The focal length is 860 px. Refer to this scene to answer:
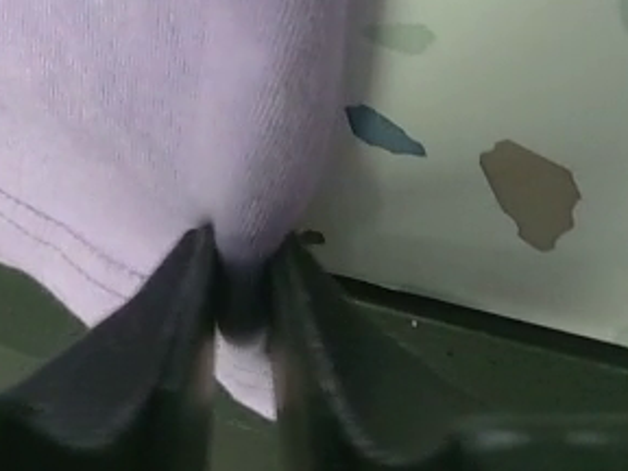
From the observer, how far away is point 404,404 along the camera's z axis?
7.6 cm

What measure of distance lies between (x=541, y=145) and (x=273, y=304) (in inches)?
1.88

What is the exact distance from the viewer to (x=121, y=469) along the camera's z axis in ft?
0.165

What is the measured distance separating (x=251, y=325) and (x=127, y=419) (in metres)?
0.076

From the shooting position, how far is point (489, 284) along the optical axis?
5.26 inches

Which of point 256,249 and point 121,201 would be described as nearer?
point 256,249

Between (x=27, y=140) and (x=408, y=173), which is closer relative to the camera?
(x=408, y=173)

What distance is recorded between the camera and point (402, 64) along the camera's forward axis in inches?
4.10

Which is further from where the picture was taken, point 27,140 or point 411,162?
point 27,140

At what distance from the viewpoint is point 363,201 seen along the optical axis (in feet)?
0.426

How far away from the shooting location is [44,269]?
180 mm

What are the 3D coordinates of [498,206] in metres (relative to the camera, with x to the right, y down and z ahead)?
(0.025, -0.004, 0.118)

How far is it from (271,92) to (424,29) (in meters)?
0.022

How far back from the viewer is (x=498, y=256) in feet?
0.417

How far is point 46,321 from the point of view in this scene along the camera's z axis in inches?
8.58

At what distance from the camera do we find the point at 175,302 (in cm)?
10.5

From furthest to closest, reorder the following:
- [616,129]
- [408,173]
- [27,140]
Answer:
[27,140] → [408,173] → [616,129]

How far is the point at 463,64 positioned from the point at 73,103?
66 millimetres

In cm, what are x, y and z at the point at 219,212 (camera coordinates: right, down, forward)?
(-1.5, -0.4, 13.2)

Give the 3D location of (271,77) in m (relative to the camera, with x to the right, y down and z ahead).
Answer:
(-0.005, -0.020, 0.107)

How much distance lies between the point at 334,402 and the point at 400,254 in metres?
0.064

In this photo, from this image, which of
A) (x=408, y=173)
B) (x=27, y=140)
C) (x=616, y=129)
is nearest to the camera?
(x=616, y=129)
